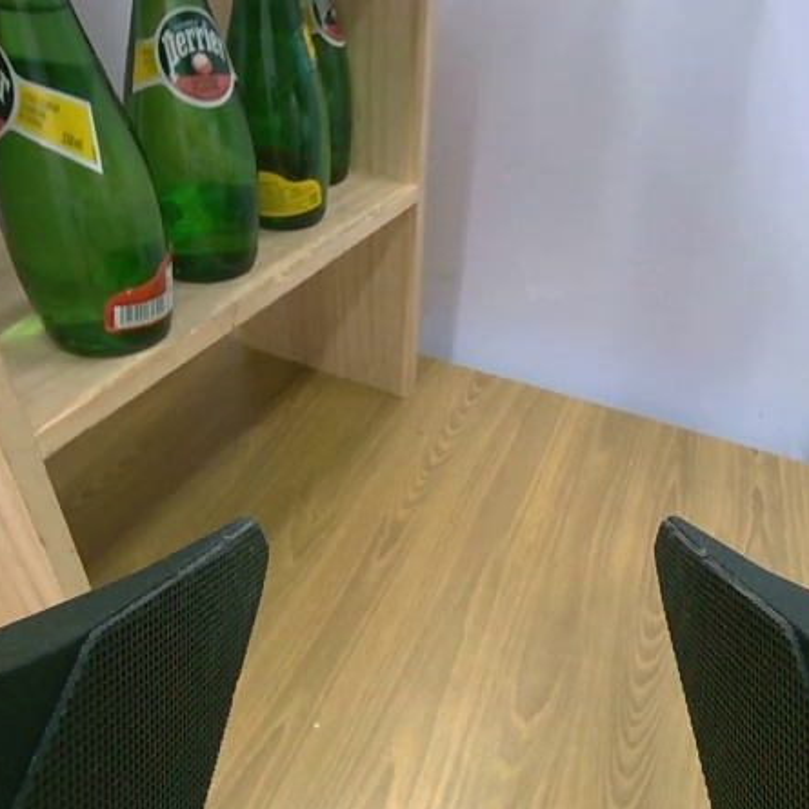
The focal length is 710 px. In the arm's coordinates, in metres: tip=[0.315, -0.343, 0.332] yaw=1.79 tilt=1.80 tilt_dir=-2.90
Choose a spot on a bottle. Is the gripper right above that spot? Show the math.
Bottle: pixel (75, 200)
Going straight down, the gripper lands: below the image
Offset right in the image ≈ -0.168 m
Offset up in the image ≈ 0.193 m
Image right, in the arm's axes = (cos(yaw), sin(yaw)) = (cos(1.79), sin(1.79)) = (-0.217, 0.976)
Image up, in the arm's axes = (-sin(yaw), cos(yaw)) = (-0.976, -0.217)
Move = offset right × image right + offset up × image up = -0.168 × (-0.217, 0.976) + 0.193 × (-0.976, -0.217) = (-0.152, -0.206) m
New position = tip + move = (0.315, -0.343) + (-0.152, -0.206) = (0.163, -0.549) m
Length of the move = √((-0.152)² + (-0.206)²) = 0.256 m
Lined up (within 0.02 m)? 0.256 ≥ 0.02, so no
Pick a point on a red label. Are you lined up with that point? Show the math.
Red label: pixel (140, 308)
Going straight down, the gripper lands: below the image
Offset right in the image ≈ -0.155 m
Offset up in the image ≈ 0.205 m
Image right, in the arm's axes = (cos(yaw), sin(yaw)) = (cos(1.79), sin(1.79)) = (-0.217, 0.976)
Image up, in the arm's axes = (-sin(yaw), cos(yaw)) = (-0.976, -0.217)
Move = offset right × image right + offset up × image up = -0.155 × (-0.217, 0.976) + 0.205 × (-0.976, -0.217) = (-0.166, -0.196) m
New position = tip + move = (0.315, -0.343) + (-0.166, -0.196) = (0.149, -0.539) m
Length of the move = √((-0.166)² + (-0.196)²) = 0.257 m
Lined up (within 0.02 m)? 0.257 ≥ 0.02, so no
